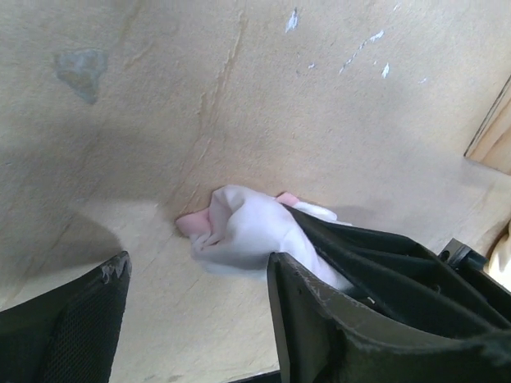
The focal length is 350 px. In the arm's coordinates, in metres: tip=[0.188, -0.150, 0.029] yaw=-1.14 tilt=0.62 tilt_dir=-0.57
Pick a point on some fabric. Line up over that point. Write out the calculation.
Fabric: pixel (244, 227)
Where the gripper would land: (202, 255)
Offset right in the picture ≈ 0.015 m
Offset up in the picture ≈ 0.015 m
Picture right, in the arm's axes = (cos(yaw), sin(yaw)) = (cos(-1.14), sin(-1.14)) = (0.418, -0.909)
Picture up, in the arm's axes = (-sin(yaw), cos(yaw)) = (0.909, 0.418)
Move = offset right × picture right + offset up × picture up = 0.015 × (0.418, -0.909) + 0.015 × (0.909, 0.418) = (0.020, -0.007) m
Goal = tip + move = (0.188, -0.150) + (0.020, -0.007) = (0.208, -0.157) m
Distance to move = √(0.020² + (-0.007)²) = 0.021 m
Lined up already (within 0.02 m)? 0.021 ≥ 0.02, so no
